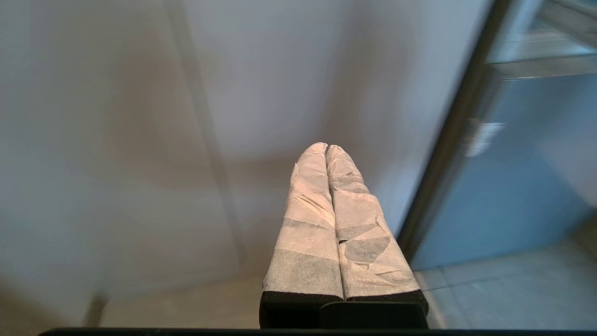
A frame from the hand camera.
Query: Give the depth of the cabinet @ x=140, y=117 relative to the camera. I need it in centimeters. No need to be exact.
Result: Approx. 58 centimeters
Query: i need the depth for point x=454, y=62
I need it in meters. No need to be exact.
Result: Approx. 0.61 meters
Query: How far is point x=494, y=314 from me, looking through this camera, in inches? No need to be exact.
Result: Approx. 40 inches
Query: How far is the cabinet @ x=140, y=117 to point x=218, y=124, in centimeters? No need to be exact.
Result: Approx. 14 centimeters
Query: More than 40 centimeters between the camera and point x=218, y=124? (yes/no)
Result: Yes
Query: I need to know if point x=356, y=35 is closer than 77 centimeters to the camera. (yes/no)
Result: Yes
